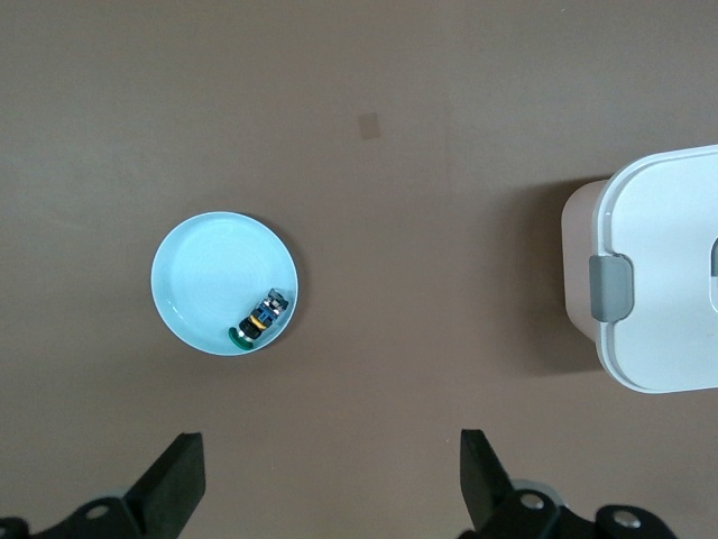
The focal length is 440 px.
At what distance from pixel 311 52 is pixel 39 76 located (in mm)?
331

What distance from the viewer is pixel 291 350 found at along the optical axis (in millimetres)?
581

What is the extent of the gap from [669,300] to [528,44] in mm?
331

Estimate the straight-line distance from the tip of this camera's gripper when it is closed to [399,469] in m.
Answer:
0.499

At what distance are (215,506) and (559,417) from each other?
0.503 m

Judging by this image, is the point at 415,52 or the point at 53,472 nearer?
the point at 415,52

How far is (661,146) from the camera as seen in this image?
53.6 cm

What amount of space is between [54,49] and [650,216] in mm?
680

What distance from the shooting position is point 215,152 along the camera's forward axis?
0.537 m

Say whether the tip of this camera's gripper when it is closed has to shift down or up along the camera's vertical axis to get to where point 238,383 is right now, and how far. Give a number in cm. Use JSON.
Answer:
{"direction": "down", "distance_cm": 8.6}

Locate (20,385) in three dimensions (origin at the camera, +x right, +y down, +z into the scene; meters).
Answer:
(-0.467, 0.152, 0.589)

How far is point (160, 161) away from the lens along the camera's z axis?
53.9 centimetres

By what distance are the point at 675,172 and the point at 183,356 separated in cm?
59.3

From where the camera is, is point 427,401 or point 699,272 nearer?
point 699,272

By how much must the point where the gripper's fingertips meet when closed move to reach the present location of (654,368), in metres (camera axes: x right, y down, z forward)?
(0.295, 0.030, 0.256)

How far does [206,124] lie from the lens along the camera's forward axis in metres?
0.532

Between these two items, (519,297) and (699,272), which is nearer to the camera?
(699,272)

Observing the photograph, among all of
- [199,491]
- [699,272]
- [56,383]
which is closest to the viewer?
[199,491]

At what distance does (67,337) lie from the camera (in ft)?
1.896

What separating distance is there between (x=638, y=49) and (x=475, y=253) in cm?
30.9

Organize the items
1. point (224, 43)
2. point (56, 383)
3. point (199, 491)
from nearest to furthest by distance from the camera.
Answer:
point (199, 491), point (224, 43), point (56, 383)

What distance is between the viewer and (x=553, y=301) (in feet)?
1.869

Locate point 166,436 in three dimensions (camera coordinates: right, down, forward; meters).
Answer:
(-0.273, 0.226, 0.602)

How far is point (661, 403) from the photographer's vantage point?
0.593 metres

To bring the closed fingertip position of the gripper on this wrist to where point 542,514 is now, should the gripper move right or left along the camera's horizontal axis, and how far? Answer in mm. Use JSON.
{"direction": "right", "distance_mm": 51}

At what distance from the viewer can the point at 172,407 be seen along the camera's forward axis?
595mm

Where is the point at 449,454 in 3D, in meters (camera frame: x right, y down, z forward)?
(0.122, 0.252, 0.607)
